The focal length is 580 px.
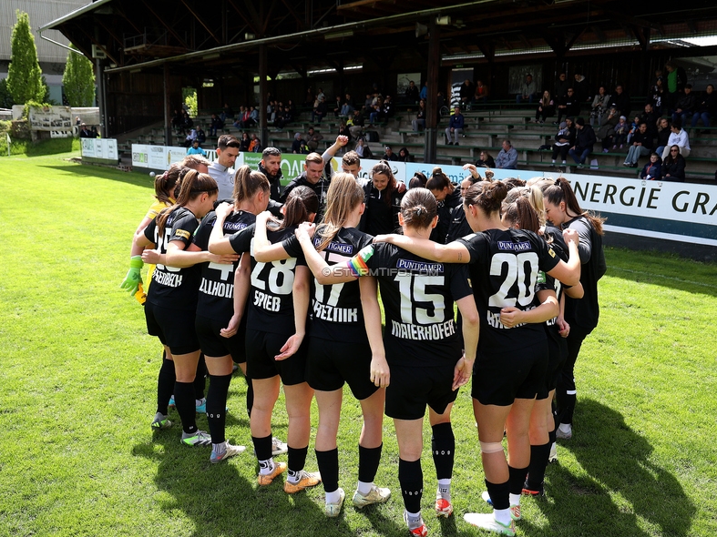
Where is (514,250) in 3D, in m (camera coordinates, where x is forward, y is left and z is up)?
(3.05, -0.83, 0.09)

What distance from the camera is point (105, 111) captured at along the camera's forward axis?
33.2 meters

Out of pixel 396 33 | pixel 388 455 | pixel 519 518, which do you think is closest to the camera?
pixel 519 518

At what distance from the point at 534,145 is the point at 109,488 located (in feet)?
52.9

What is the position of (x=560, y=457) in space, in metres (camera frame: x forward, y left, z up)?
(4.17, -1.48, -1.38)

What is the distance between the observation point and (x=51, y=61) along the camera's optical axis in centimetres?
5446

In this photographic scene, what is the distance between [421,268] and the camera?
116 inches

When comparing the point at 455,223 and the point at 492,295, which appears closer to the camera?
the point at 492,295

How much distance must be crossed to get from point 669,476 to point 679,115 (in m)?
12.9

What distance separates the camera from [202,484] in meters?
3.86

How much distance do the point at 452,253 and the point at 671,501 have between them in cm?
231

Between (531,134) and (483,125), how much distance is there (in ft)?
7.99

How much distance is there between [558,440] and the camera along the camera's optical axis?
14.5ft

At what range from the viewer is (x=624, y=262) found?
33.1ft

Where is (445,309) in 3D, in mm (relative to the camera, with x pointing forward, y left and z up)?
(3043, -458, -219)

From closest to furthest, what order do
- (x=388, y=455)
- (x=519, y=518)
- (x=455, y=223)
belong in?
(x=519, y=518) → (x=388, y=455) → (x=455, y=223)

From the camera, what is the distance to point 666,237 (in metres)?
10.4

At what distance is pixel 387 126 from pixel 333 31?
5.08 m

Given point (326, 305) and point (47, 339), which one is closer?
point (326, 305)

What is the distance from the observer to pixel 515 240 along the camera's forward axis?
3.06 metres

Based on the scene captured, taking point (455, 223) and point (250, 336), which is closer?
point (250, 336)

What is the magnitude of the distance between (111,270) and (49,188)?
1193 cm

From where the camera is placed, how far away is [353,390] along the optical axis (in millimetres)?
3295
